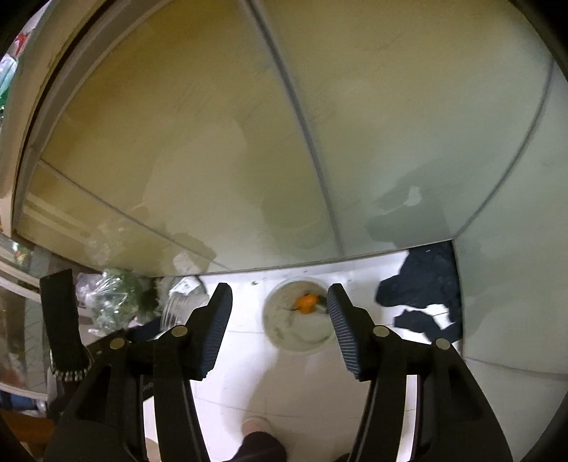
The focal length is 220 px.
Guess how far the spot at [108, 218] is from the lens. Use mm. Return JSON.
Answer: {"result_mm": 317}
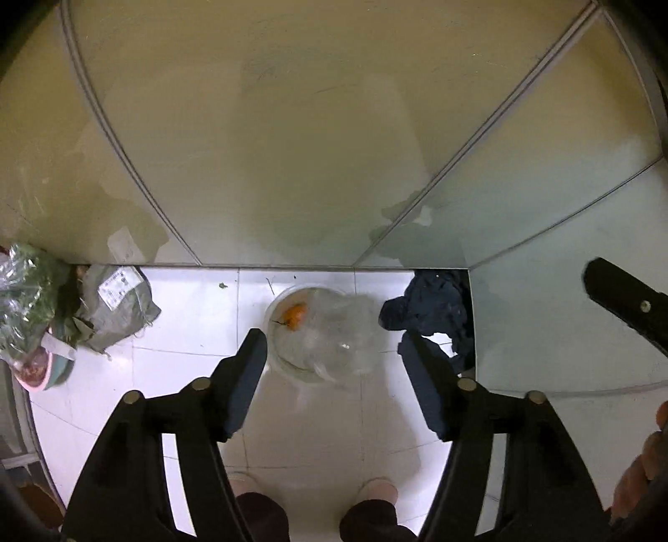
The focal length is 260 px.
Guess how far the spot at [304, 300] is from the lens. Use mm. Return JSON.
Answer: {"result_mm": 500}
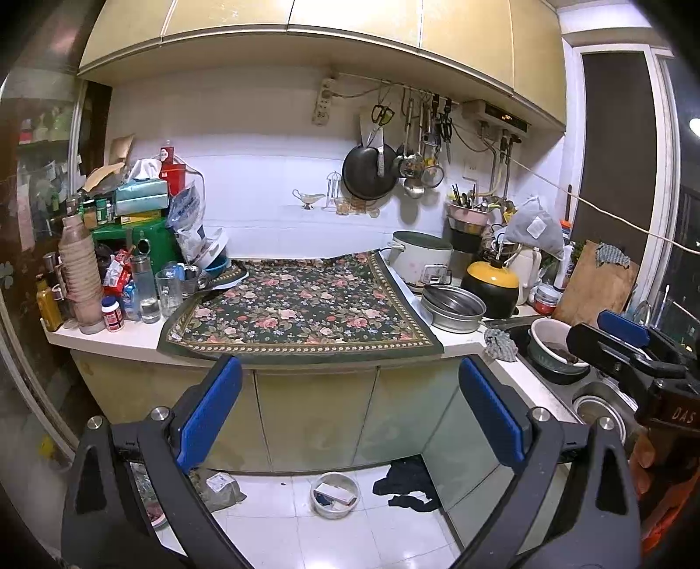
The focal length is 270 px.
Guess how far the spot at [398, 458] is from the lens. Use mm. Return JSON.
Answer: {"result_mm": 1010}
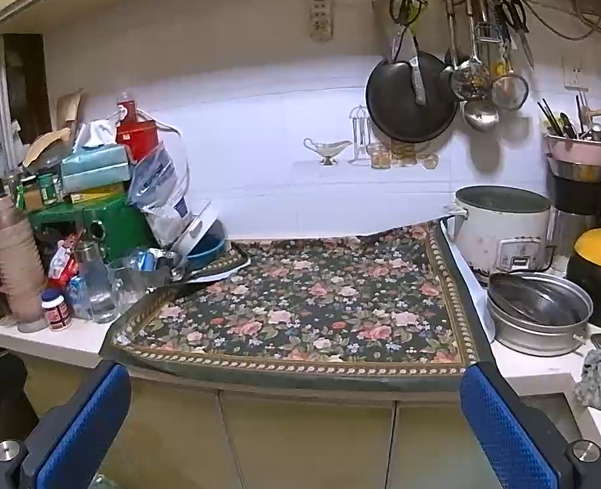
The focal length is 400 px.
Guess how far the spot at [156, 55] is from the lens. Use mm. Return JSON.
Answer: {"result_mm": 1020}
